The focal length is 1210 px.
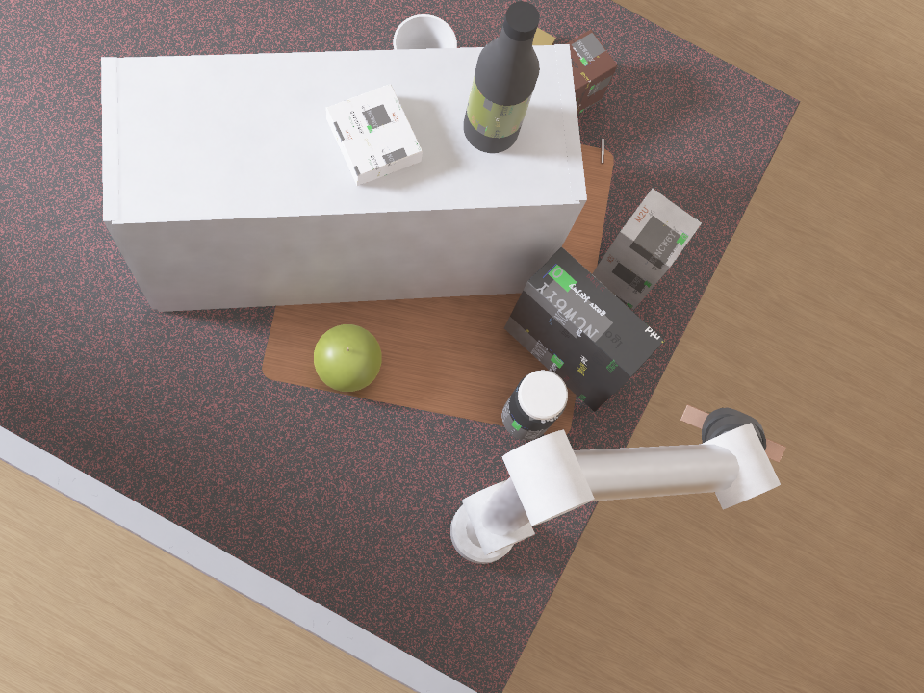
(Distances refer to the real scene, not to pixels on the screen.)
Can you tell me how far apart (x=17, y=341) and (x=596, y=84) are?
80.6 centimetres

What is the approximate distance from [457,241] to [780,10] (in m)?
1.565

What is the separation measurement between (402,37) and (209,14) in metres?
0.271

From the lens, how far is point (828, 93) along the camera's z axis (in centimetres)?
257.9

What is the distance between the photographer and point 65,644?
2159mm

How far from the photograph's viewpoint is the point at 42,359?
1.500 m

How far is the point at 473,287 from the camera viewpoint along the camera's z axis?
153.7cm

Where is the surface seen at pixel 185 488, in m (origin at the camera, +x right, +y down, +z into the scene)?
(-0.339, 0.174, 1.478)

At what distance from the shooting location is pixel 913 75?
2.610 meters

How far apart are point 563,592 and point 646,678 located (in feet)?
0.714

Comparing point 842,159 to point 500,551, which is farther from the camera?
point 842,159

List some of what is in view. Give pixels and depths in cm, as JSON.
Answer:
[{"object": "jar", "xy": [534, 405], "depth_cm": 139.6}, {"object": "box", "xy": [580, 329], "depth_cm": 136.1}]

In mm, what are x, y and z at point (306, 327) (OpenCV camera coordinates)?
(-199, -24, 1542)

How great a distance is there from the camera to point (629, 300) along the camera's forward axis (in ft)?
5.158

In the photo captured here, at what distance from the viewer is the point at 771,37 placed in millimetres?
2599

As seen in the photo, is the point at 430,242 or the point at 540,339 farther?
the point at 540,339

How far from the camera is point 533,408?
4.576ft

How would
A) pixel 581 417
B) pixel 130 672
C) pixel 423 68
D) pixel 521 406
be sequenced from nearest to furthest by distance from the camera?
pixel 423 68 < pixel 521 406 < pixel 581 417 < pixel 130 672
